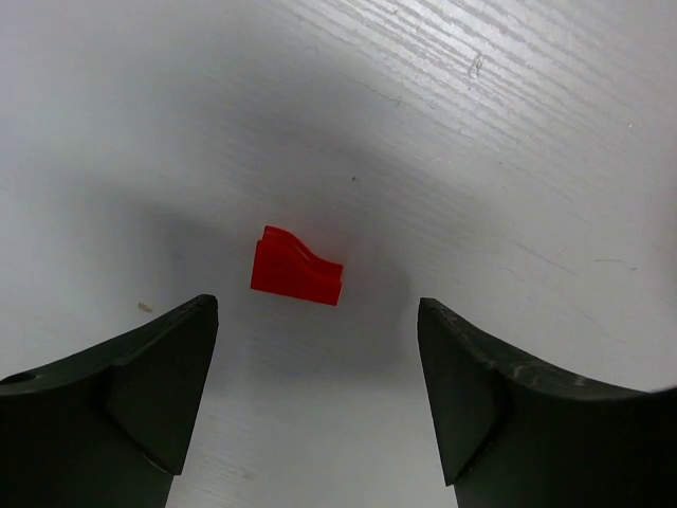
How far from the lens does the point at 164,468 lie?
104 millimetres

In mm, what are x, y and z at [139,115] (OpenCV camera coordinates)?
(-66, -49, 141)

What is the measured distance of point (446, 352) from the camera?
109 millimetres

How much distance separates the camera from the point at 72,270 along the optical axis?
0.167m

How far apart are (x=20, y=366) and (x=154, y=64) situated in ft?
0.498

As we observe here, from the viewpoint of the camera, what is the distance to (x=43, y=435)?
2.42 inches

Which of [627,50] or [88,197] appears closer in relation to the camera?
[627,50]

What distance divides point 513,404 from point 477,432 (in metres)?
0.020

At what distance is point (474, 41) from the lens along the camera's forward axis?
0.420 feet

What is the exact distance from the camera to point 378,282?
0.537ft

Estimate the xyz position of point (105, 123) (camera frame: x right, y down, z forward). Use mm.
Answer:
(-78, -47, 143)

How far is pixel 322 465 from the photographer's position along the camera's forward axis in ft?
0.679

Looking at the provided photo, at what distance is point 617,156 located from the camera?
140 mm

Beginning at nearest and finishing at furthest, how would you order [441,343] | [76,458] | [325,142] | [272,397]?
[76,458] < [441,343] < [325,142] < [272,397]

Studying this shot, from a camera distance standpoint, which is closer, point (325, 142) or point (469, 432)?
point (469, 432)

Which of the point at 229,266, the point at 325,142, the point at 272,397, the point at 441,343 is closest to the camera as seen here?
the point at 441,343

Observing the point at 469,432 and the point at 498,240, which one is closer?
the point at 469,432

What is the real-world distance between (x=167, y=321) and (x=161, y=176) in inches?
2.39

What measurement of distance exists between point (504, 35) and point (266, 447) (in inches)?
7.79

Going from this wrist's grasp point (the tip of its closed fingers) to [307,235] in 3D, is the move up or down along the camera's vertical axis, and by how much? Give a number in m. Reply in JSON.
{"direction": "up", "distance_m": 0.025}

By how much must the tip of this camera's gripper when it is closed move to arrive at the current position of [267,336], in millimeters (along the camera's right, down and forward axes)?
(-22, 16, 27)

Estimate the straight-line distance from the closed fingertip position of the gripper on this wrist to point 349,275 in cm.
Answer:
2.1

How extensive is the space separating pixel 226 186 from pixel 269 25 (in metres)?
0.055

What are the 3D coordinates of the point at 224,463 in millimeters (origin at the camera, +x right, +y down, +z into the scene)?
(-54, 104, 209)

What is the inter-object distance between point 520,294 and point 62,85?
0.182 metres

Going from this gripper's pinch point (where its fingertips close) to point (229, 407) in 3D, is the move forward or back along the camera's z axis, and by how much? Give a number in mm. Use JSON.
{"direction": "forward", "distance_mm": 44}

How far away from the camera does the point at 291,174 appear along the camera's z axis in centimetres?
14.7
